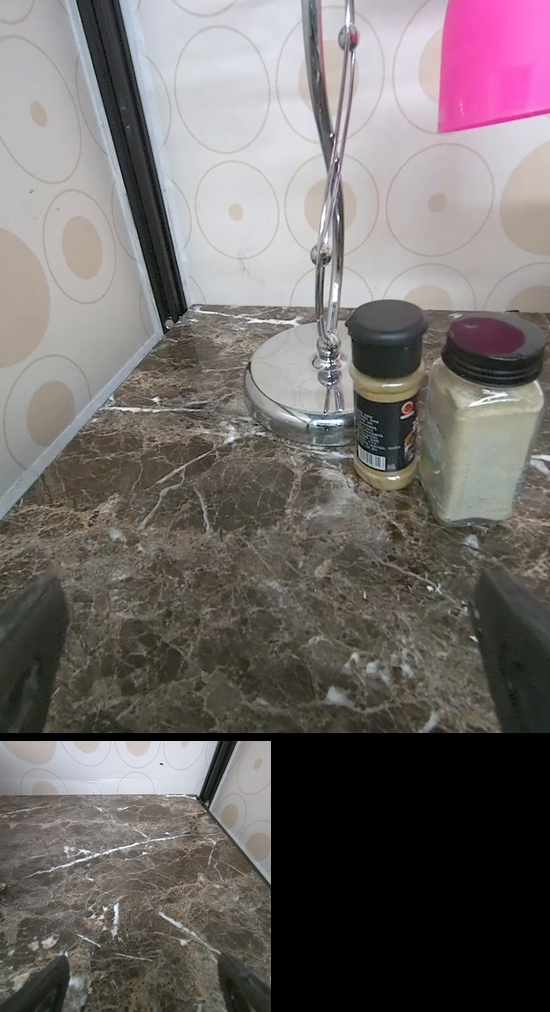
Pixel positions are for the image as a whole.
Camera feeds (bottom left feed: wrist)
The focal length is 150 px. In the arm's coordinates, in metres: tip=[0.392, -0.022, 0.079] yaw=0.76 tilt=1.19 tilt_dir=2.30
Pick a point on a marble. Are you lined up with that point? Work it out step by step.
Marble: at (138, 858)
Spot straight below the gripper: (138, 982)
Error right in the image ≈ -0.004 m
Error up in the image ≈ 0.156 m
Image right, in the arm's axes = (cos(yaw), sin(yaw)) = (cos(0.76), sin(0.76)) = (0.725, 0.689)
Image up, in the arm's axes = (-sin(yaw), cos(yaw)) = (-0.689, 0.725)
Move = error right · image right + error up · image up = -0.004 · (0.725, 0.689) + 0.156 · (-0.689, 0.725) = (-0.110, 0.110) m
New position = tip + move = (0.392, -0.022) + (-0.110, 0.110) = (0.282, 0.088) m
Length of the move = √((-0.110)² + 0.110²) = 0.156 m
Lined up (within 0.02 m)? 0.156 ≥ 0.02, so no
